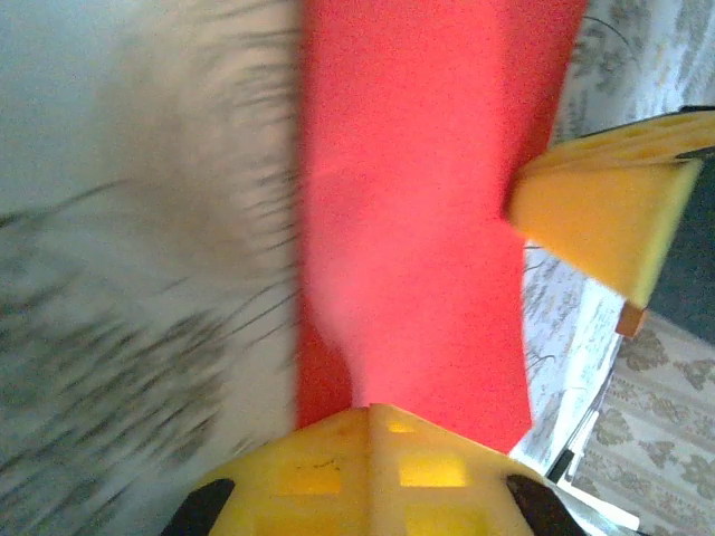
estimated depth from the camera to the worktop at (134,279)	4.7 centimetres
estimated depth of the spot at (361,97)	6.4 centimetres
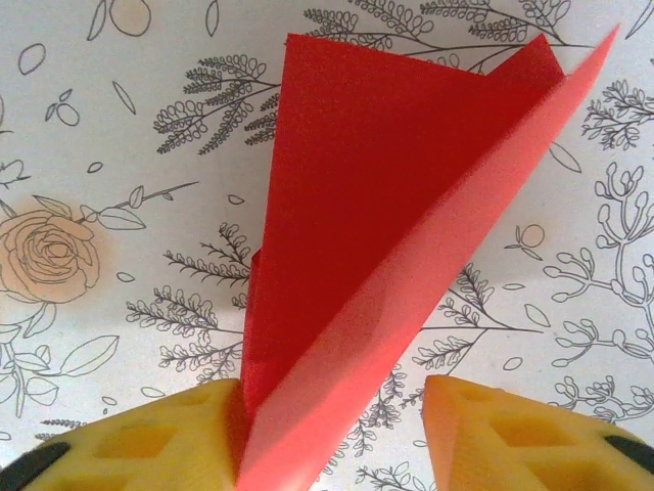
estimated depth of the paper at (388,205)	9.9 centimetres
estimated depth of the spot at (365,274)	10.0 centimetres
